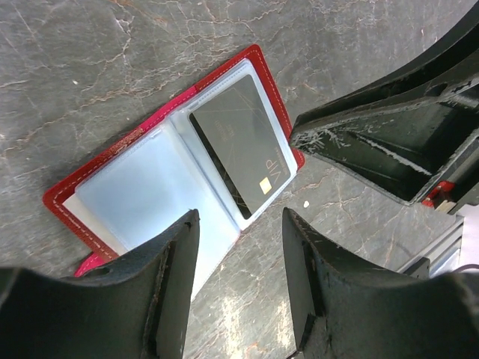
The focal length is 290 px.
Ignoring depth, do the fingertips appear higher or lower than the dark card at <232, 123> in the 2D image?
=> In the 2D image, the fingertips appear lower than the dark card at <232, 123>.
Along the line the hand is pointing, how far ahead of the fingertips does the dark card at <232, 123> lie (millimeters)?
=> 68 mm ahead.
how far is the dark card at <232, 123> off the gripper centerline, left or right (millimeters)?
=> 5 mm to the left, roughly.
